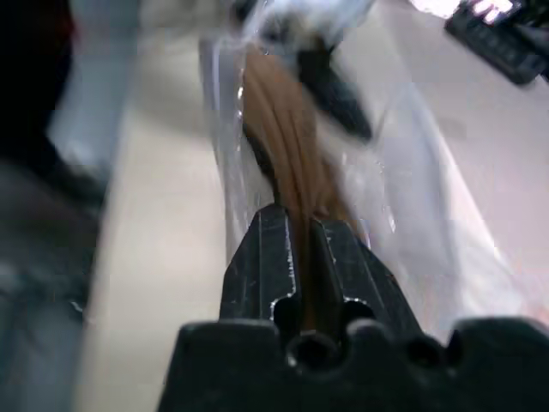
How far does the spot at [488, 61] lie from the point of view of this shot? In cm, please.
roughly 59.8 cm
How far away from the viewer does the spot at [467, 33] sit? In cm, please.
roughly 60.2 cm
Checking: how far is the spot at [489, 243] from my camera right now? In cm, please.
roughly 34.0 cm
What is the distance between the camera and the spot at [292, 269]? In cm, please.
roughly 6.7 cm
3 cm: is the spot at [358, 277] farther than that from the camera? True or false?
true
